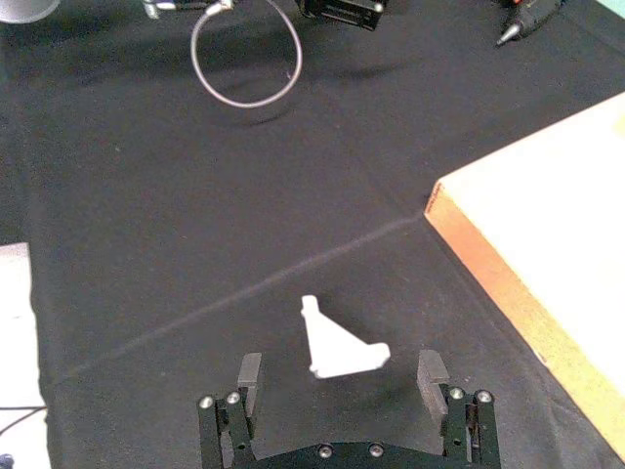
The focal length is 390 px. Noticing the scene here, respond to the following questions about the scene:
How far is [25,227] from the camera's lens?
10.87 inches

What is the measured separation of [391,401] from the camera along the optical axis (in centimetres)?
21.9

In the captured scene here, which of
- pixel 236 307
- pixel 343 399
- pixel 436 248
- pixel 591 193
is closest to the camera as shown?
pixel 343 399

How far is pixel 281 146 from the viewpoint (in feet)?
1.035

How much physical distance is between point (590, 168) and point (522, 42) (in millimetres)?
168

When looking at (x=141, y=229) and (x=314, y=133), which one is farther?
(x=314, y=133)

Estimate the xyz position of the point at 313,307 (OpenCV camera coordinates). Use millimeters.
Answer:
(1, 39, 209)

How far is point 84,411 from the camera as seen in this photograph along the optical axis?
216 millimetres

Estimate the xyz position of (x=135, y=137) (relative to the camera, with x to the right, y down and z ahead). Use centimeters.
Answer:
(-14.8, -8.2, 32.0)

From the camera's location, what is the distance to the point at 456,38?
0.392 metres

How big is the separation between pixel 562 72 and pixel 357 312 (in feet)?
1.045

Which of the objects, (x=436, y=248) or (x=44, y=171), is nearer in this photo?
(x=436, y=248)

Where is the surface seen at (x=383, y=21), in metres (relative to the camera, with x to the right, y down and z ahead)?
(0.076, -0.227, 0.405)

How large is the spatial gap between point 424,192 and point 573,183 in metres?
0.117

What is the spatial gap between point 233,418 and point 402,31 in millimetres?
396

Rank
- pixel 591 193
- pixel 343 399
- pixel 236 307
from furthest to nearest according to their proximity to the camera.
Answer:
pixel 591 193 > pixel 236 307 > pixel 343 399

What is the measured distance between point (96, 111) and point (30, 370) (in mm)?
218

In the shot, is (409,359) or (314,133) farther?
(314,133)

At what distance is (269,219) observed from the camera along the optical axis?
0.280m

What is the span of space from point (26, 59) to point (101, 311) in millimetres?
287

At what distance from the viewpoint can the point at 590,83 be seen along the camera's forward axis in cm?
35.9

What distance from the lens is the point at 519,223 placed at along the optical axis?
27.7cm

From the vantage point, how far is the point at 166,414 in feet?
0.706
